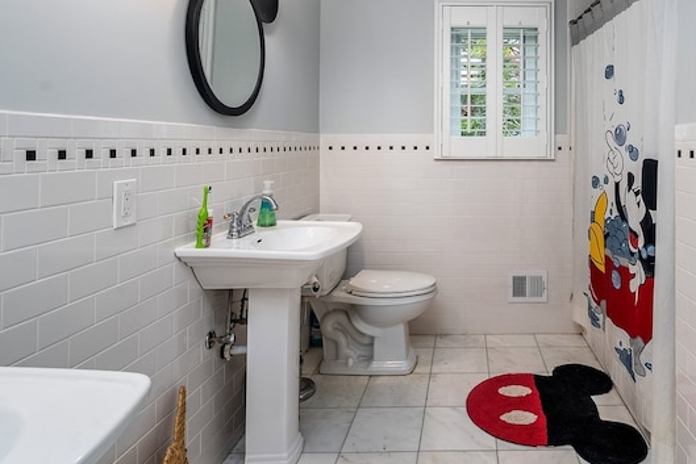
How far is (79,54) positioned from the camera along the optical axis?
115cm

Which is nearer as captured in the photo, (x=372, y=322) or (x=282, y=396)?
(x=282, y=396)

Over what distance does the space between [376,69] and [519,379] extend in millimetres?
2010

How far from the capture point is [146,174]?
1404mm

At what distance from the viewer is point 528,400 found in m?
2.32

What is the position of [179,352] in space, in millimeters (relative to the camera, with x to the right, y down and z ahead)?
(-539, 387, 1595)

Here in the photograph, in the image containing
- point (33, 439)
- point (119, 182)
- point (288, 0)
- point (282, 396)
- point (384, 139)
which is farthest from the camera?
point (384, 139)

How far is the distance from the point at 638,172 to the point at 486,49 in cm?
138

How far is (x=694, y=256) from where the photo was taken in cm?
137

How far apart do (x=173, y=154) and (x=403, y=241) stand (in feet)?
6.40

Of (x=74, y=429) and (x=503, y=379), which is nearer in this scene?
(x=74, y=429)

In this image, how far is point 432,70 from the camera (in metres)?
3.11

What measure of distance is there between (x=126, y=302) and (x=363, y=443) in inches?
45.4

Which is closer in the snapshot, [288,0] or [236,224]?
[236,224]

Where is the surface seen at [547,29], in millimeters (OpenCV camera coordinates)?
(1239, -1255, 3038)

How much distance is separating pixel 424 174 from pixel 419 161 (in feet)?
0.30

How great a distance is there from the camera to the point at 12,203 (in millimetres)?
976

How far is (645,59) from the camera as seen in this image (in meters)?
2.00

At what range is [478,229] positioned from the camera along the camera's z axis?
3202 millimetres

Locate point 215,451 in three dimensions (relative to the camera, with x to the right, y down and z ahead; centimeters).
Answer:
(-49, 81, 185)

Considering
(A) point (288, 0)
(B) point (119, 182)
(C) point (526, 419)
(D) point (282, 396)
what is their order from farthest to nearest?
(A) point (288, 0), (C) point (526, 419), (D) point (282, 396), (B) point (119, 182)

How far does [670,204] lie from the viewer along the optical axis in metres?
1.70

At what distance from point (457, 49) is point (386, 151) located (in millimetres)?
777
